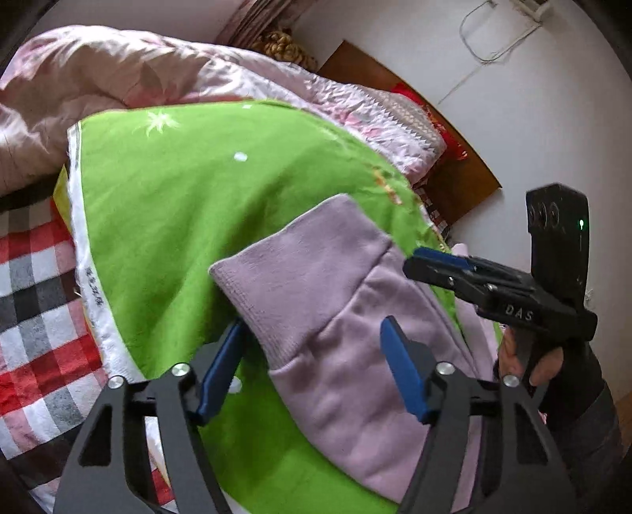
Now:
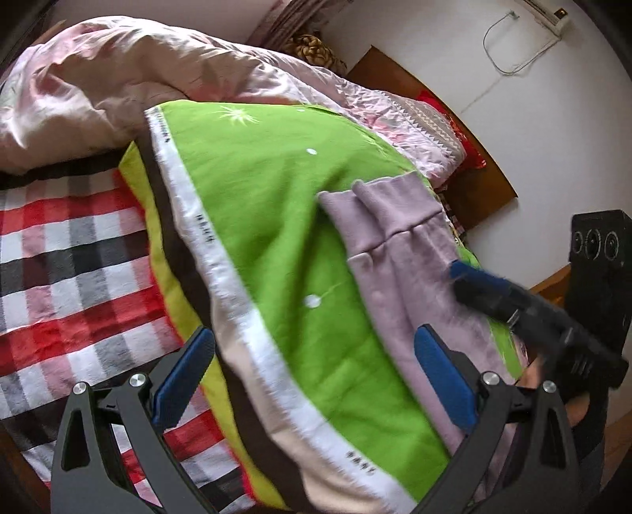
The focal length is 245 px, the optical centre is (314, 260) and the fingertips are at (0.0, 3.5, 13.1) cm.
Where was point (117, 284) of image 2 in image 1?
[56, 332]
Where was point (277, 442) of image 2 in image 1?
out of view
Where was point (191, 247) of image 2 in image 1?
[85, 309]
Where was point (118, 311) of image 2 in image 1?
[60, 362]
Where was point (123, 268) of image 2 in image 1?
[59, 313]
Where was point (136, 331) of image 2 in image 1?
[80, 383]
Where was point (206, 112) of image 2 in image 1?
[126, 123]
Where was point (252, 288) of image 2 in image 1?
[148, 369]
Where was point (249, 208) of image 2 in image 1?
[143, 252]
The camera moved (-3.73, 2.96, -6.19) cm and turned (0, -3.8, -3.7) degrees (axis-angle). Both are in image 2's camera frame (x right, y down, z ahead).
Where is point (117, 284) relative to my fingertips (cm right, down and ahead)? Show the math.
Match in image 1: (56, 332)
Lens distortion: too large to triangulate
Depth ~ 21.4 cm
Right of the camera ~ -22.8 cm
Down from the camera ~ 2.9 cm
From the fingertips = (right, down, depth) - fingertips = (-22.8, 2.9, 21.4) - (0.0, 3.5, 13.1) = (-22.8, -0.6, 8.3) cm
Would closing now pinch that exact spot? no
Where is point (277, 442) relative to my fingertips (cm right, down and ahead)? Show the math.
Match in image 1: out of view, so can't triangulate
Depth ~ 12.5 cm
Right of the camera ~ -2.4 cm
Down from the camera ~ 11.9 cm
From the fingertips = (right, down, depth) - fingertips = (-2.4, 11.9, 12.5) - (0.0, 3.5, 13.1) = (-2.4, 8.4, -0.6) cm
Would closing now pinch that exact spot? no
